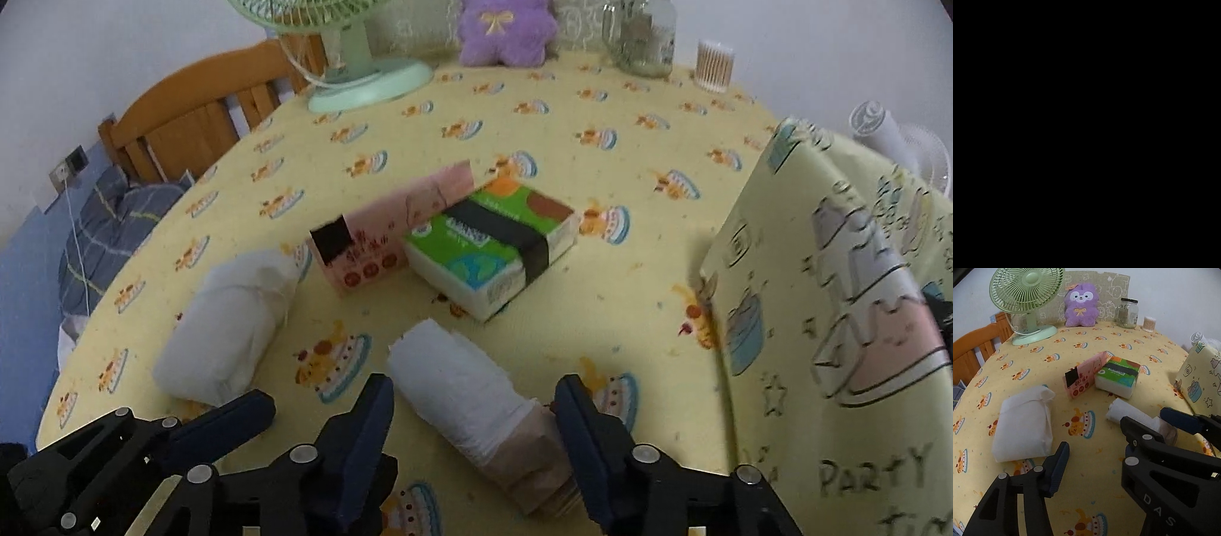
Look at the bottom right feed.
the green tissue pack at (1118,376) physical width: 52 millimetres.
farther item, the pink tissue pack at (1083,376) vs the yellow cake-print tablecloth at (1091,350): The yellow cake-print tablecloth.
sensor-to-cotton-swab tub at (1149,324) distance: 426 millimetres.
the green tissue pack at (1118,376) depth: 165 millimetres.
